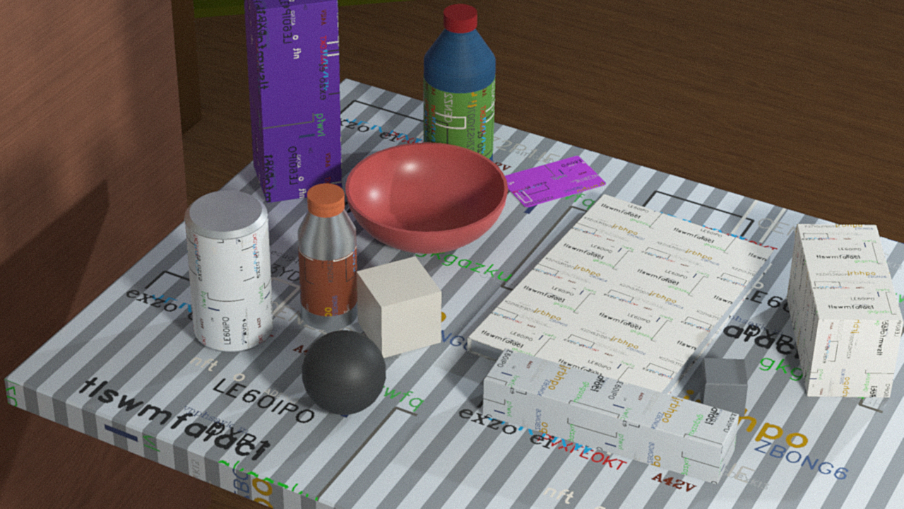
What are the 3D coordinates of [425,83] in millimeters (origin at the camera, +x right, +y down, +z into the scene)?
(-24, -155, 1830)

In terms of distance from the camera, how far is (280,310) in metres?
1.707

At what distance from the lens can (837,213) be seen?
303.5 cm

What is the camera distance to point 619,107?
327.2cm

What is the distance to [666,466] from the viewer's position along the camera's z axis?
5.080 ft

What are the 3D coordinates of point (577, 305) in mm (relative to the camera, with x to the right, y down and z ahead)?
(105, 43, 1692)

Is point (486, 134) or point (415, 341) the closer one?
point (415, 341)

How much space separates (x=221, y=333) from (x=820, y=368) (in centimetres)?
48.4

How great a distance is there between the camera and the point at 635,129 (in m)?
3.219

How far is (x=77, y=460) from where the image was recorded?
219.3cm

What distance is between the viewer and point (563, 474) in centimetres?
154.6

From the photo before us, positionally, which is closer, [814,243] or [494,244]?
[814,243]

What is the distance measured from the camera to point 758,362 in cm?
165.8

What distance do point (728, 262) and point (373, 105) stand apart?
0.420 meters

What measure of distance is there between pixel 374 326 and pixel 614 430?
0.228 metres

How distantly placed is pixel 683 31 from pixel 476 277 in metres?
1.813

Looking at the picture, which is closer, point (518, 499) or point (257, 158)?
point (518, 499)
